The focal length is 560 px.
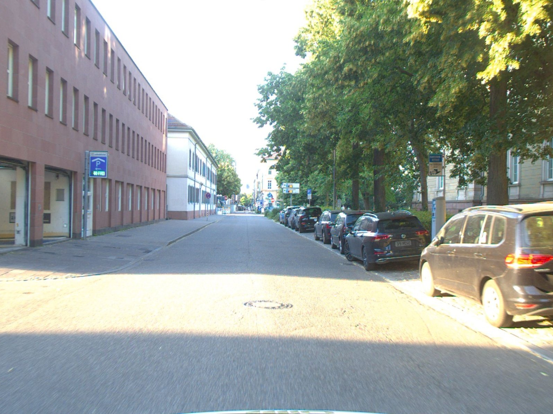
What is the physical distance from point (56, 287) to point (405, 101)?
1405 centimetres

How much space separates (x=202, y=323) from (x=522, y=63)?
38.6 feet

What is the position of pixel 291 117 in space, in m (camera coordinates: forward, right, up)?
(33.24, 0.89, 5.07)

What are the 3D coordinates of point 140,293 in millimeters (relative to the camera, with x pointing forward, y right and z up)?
(9463, -2324, -1405)

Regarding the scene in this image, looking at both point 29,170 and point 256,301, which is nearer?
point 256,301

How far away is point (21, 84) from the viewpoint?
15538 mm

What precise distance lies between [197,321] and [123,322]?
942mm

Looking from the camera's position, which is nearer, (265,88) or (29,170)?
(29,170)

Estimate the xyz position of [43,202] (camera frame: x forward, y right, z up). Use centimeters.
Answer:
(1749, -739, 13)

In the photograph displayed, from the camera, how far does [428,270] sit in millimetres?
10797

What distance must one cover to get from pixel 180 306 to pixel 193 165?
5014 cm

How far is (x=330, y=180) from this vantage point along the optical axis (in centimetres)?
4583

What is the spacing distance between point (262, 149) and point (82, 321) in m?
28.9

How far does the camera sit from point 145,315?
762 cm

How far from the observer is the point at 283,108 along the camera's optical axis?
3096cm

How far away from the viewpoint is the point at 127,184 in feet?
104

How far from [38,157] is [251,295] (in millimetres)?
10599

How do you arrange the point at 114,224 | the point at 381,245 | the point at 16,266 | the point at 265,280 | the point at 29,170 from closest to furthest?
the point at 265,280 < the point at 16,266 < the point at 381,245 < the point at 29,170 < the point at 114,224

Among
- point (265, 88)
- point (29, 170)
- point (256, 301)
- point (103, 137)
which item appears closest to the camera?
point (256, 301)

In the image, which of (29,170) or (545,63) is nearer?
(545,63)

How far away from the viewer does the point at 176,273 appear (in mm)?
12547

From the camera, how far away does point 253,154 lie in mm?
34952

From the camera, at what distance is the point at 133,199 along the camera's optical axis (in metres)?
33.3
